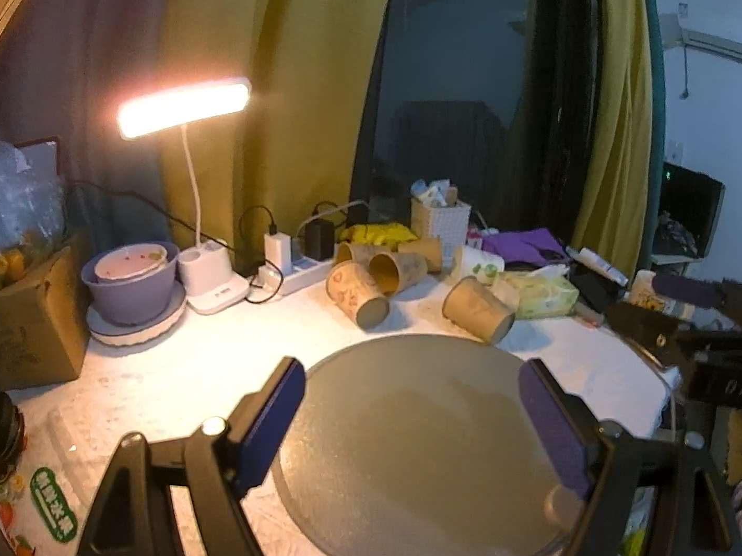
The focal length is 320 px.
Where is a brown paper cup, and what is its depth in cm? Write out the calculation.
Pixel: (470, 305)
Edges: (464, 329), (493, 294)
Span in the image = sqrt((493 - 464)^2 + (329 - 294)^2) = 45 px
Real span ≈ 5.9 cm
Depth = focal length * real span / span in the image = 320 * 5.9 / 45 = 42.0 cm
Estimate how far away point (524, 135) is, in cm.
110.7
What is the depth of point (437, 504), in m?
0.21
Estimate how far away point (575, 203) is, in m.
1.07
